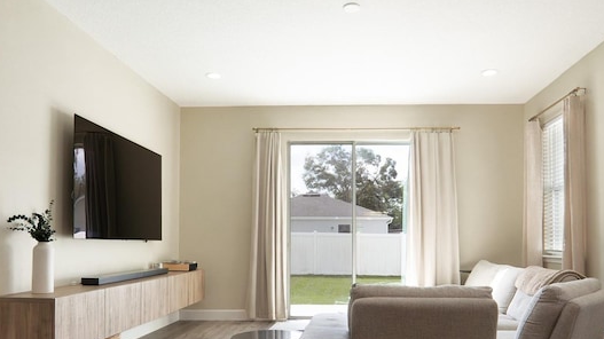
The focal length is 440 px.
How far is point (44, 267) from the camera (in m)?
2.895
